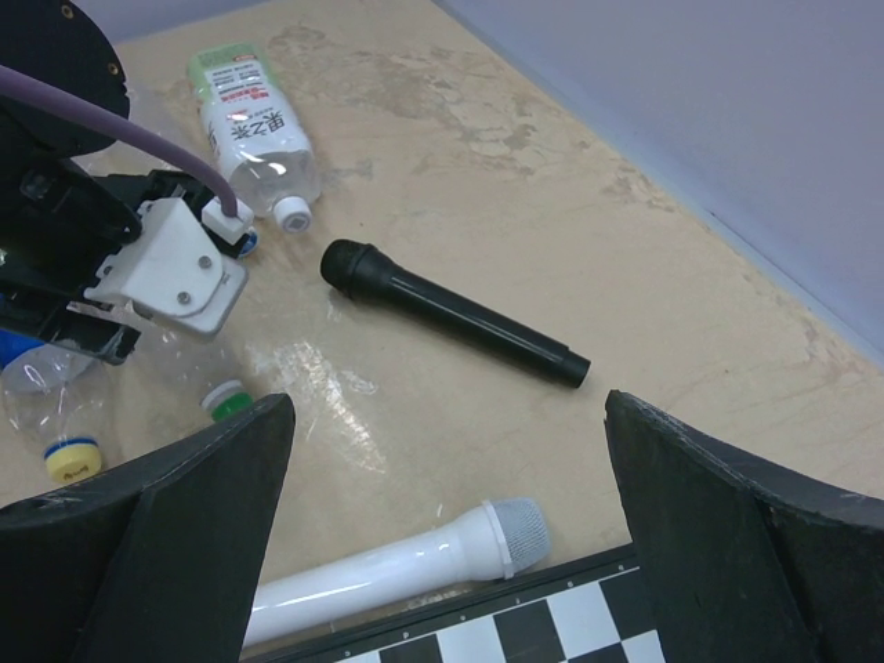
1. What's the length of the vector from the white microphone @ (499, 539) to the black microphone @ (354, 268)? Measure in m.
0.233 m
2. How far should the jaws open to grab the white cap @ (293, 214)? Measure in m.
0.030 m
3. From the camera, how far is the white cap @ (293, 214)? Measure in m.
0.456 m
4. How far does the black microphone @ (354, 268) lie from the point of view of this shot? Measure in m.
0.435 m
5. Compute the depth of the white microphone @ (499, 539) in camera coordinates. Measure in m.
0.330 m
